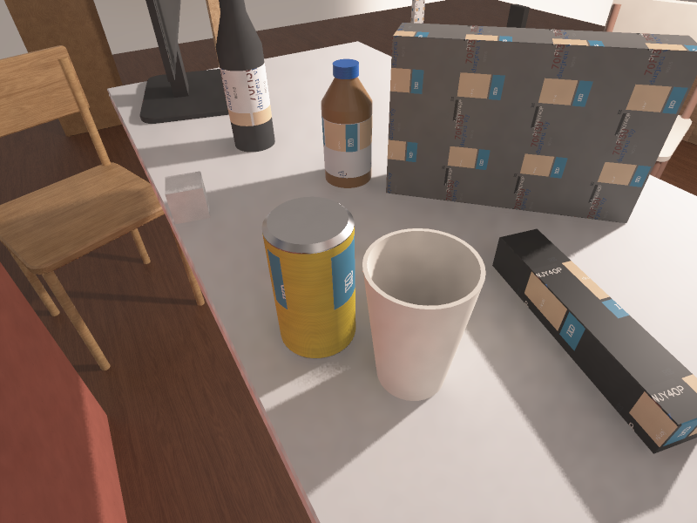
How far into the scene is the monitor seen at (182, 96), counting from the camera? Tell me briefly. Around 80.3 cm.
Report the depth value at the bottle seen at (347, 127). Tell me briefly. 52.6 cm, roughly.
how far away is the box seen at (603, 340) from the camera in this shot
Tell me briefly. It's about 33.9 cm away.
